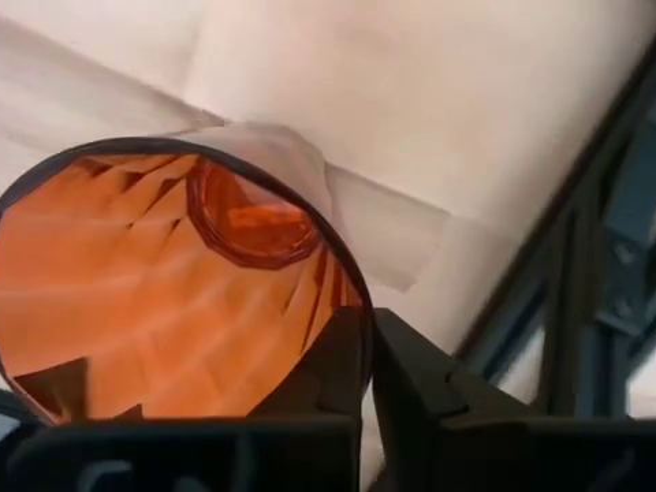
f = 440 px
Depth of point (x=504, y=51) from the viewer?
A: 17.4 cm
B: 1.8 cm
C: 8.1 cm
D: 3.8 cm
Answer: A: 17.4 cm
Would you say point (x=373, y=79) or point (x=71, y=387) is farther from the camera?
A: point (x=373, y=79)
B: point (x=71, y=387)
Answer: A: point (x=373, y=79)
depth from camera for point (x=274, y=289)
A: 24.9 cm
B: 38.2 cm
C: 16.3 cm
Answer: C: 16.3 cm
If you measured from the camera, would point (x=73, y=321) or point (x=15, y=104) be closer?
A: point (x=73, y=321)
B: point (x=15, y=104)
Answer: A: point (x=73, y=321)
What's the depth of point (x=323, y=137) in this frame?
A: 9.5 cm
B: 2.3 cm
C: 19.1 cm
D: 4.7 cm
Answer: C: 19.1 cm
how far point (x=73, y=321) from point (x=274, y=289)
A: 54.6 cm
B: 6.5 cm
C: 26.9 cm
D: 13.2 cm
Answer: B: 6.5 cm
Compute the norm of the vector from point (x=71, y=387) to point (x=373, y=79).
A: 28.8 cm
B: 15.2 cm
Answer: B: 15.2 cm
